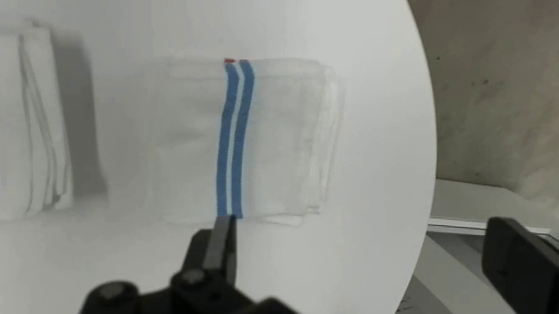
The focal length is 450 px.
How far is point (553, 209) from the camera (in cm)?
201.2
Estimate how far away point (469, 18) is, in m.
1.453
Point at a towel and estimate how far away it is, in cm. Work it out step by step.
Location: (244, 130)
Endpoints: (149, 139), (334, 142)
Size in the image = √((334 − 149)² + (142 − 139)²) = 185 px
True size ≈ 17.5 cm
Depth = focal length × true size ÷ size in the image = 450 × 17.5 ÷ 185 = 42.6 cm
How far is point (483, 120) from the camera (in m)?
1.667
